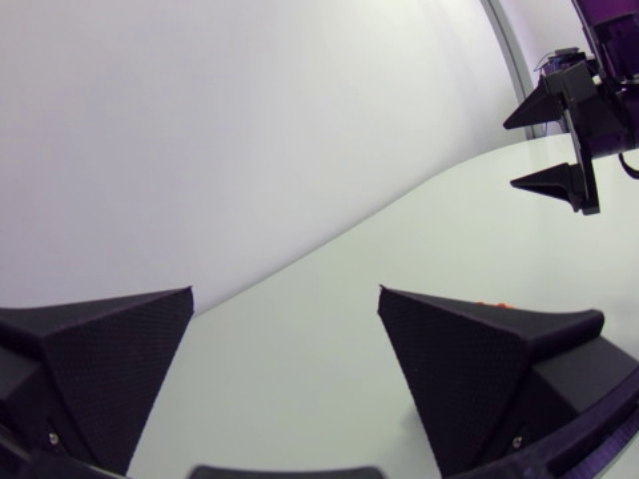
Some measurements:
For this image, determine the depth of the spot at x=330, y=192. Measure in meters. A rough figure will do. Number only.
0.71
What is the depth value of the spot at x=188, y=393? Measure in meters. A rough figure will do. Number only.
0.38
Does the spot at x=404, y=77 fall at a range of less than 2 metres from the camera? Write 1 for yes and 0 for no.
1
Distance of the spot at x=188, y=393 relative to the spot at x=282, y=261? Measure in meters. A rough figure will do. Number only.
0.37
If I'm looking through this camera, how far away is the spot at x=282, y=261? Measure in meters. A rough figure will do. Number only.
0.69
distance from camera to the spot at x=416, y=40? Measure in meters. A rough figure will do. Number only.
0.76
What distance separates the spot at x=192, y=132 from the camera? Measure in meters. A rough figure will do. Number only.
0.54
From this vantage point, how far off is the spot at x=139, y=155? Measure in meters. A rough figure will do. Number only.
0.50
